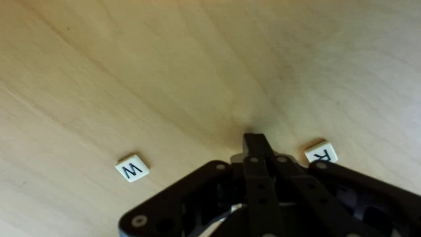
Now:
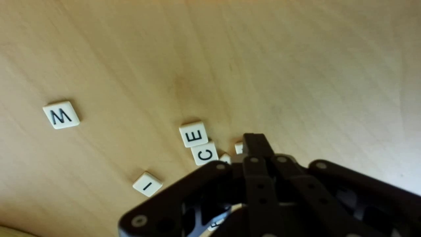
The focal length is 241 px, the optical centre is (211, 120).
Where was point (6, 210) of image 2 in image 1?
out of view
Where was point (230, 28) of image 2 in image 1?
[270, 38]
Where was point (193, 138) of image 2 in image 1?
hidden
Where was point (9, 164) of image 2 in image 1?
[100, 222]
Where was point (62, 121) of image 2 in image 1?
[134, 173]
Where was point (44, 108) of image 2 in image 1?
[116, 167]
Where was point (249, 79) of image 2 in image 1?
[304, 82]
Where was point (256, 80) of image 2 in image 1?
[311, 81]
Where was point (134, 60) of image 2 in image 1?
[184, 100]
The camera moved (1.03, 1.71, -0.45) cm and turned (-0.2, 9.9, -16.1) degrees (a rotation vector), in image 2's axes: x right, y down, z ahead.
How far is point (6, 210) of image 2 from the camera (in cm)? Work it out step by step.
Match in image 1: out of view, so can't triangulate
Depth by eye ≈ 21.8 cm
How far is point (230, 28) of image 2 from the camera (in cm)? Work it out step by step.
Match in image 1: (270, 38)
Lens distortion: small
With the camera's turn undone = (270, 38) rotated by (0.2, -9.9, 16.1) degrees = (247, 53)
Shift in y = 53 − 28 = 25 px
Pixels from centre = 53 − 120 = -67 px
Depth = (focal length × move down − pixels from centre × move ahead) / shift = (241 × 1.71 − (-67) × (-0.45)) / 25 = (412.11 − 30.15) / 25 = 381.96 / 25 = 15.3 cm
